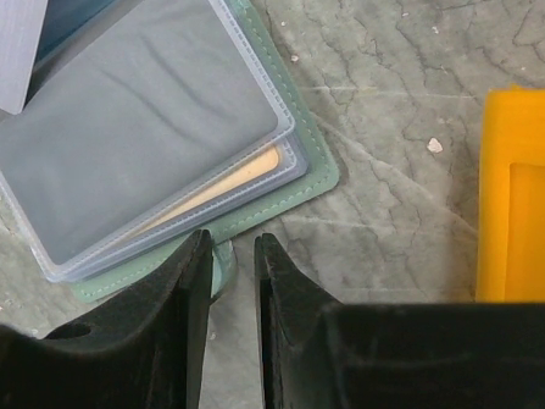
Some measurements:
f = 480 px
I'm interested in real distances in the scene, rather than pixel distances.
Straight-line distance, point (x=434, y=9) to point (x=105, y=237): 11.5 cm.
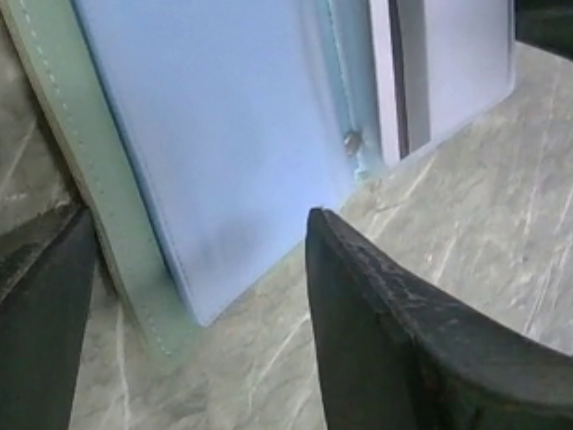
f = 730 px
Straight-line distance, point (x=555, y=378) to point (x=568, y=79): 26.4 cm.
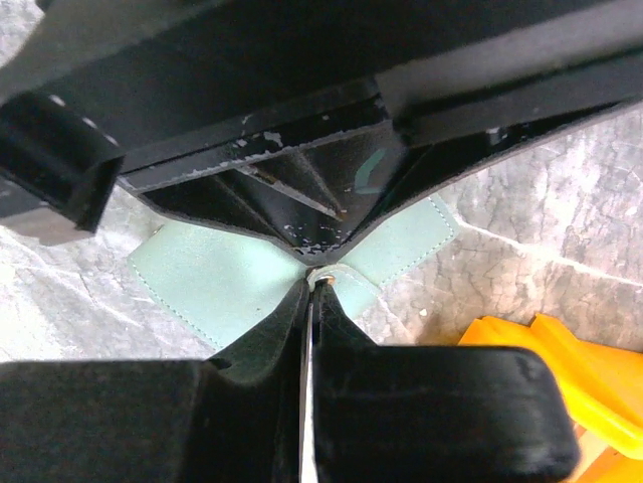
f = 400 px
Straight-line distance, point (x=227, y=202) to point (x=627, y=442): 15.7 cm.
